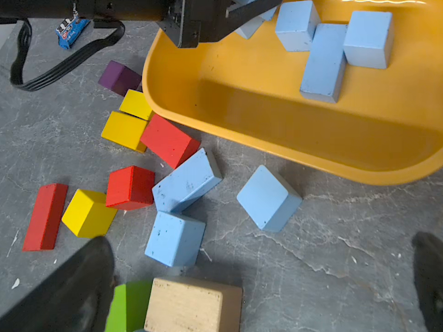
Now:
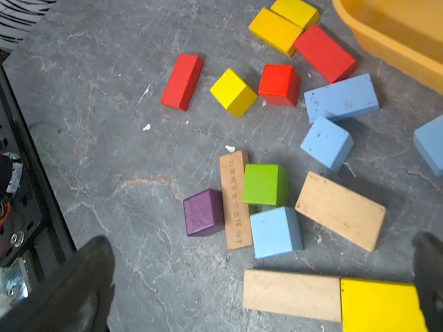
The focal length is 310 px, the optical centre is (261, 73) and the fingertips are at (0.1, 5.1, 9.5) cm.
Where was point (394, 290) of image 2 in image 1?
out of view
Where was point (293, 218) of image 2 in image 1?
out of view
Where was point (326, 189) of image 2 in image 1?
[169, 293]
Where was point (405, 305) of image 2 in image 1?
out of view
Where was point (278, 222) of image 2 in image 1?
out of view
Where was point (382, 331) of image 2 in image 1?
out of view
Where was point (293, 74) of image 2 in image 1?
[139, 172]
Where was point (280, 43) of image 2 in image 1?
[129, 143]
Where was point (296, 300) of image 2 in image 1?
out of view
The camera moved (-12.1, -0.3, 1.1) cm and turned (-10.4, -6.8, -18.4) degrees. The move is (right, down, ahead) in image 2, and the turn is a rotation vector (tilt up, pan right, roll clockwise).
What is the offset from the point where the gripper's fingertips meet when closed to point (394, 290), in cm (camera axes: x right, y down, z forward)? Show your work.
In image 1: out of view, so can't triangulate
Depth ≈ 20.5 cm
Right of the camera ≈ 8.8 cm
Down from the camera ≈ 13.4 cm
From the fingertips = (right, down, depth) - fingertips = (8.8, 13.4, 20.5) - (0.1, 5.1, 9.5) = (8.7, 8.3, 11.0) cm
Between the fingers? no
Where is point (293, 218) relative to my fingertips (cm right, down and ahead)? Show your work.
In image 1: out of view, so can't triangulate
Depth ≈ 25.0 cm
Right of the camera ≈ 2.6 cm
Down from the camera ≈ 11.0 cm
From the fingertips = (right, down, depth) - fingertips = (2.6, 11.0, 25.0) - (0.1, 5.1, 9.5) = (2.5, 5.9, 15.5) cm
Between the fingers? no
